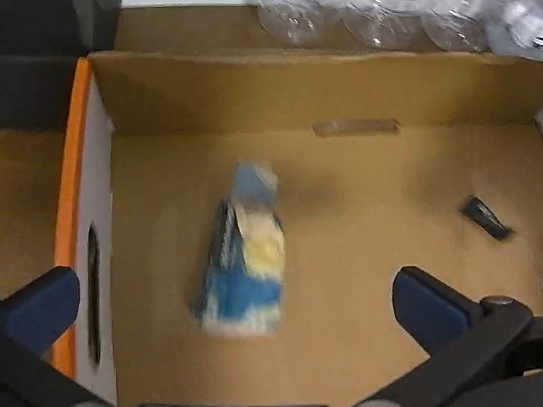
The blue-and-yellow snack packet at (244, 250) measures 4.0 cm across.
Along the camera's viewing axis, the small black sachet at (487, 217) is 28.3 cm out.
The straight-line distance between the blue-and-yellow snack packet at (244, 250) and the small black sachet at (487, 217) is 15.9 cm.
